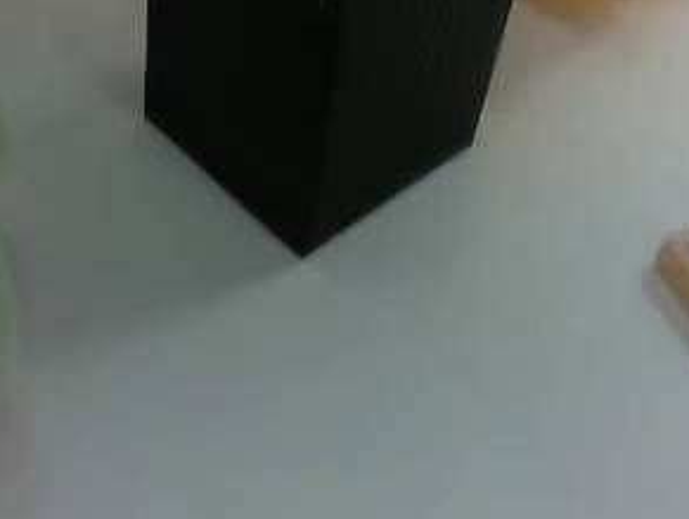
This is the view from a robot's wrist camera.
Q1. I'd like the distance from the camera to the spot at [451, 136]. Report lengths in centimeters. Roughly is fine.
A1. 42 cm

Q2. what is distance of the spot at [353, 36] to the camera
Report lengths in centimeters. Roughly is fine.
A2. 34 cm

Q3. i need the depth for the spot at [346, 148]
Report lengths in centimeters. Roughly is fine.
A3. 38 cm

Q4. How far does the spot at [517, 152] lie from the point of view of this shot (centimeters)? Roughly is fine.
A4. 44 cm

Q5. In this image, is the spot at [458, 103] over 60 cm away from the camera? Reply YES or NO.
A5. NO

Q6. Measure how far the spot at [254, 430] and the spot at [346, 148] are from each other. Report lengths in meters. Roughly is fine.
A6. 0.08 m

